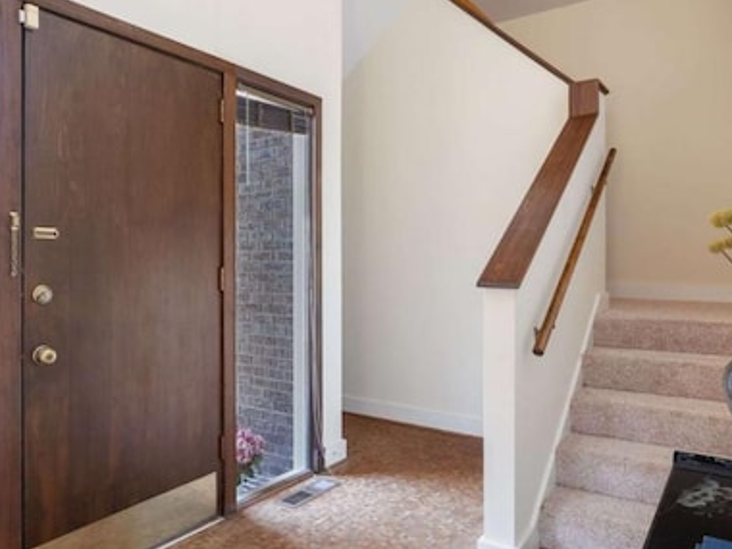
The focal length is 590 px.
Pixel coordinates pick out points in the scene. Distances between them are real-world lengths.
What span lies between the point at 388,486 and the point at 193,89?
2136mm

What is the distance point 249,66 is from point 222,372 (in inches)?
56.9

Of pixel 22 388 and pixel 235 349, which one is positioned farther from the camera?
pixel 235 349

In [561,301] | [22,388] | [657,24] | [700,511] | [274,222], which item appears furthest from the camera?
[657,24]

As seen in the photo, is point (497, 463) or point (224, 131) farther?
point (224, 131)

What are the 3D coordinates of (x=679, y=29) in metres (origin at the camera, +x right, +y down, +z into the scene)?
(2.08, -1.63, 3.94)

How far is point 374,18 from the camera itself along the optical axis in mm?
4023

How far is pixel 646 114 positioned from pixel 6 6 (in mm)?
3809

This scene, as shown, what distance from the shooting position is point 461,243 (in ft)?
12.9

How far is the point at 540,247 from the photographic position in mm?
2332

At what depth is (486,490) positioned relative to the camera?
2227 millimetres

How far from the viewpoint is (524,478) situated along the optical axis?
2274mm

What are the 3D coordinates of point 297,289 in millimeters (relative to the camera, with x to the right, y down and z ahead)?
(-372, 80, 3184)

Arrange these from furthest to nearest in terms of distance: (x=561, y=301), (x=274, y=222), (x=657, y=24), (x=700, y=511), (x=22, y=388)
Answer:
(x=657, y=24)
(x=274, y=222)
(x=561, y=301)
(x=22, y=388)
(x=700, y=511)

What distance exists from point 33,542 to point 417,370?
8.56 feet

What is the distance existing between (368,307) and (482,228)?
103 cm

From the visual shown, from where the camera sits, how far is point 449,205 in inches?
157

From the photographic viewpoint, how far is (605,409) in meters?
2.69

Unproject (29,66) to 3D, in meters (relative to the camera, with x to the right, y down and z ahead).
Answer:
(-1.13, -0.70, 1.92)

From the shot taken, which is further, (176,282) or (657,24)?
(657,24)

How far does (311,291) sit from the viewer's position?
3.20m

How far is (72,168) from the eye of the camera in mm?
2055

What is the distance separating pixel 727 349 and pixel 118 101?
290cm
